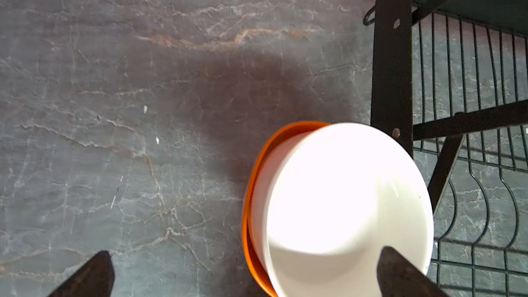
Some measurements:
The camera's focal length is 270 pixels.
Ignoring sideways offset, the white bowl near (342, 224) is ahead of the fingertips along the gripper's axis by 0.066m.
For the fingers to line up with the white bowl near (342, 224), the hand should shift 0.065m to the right.
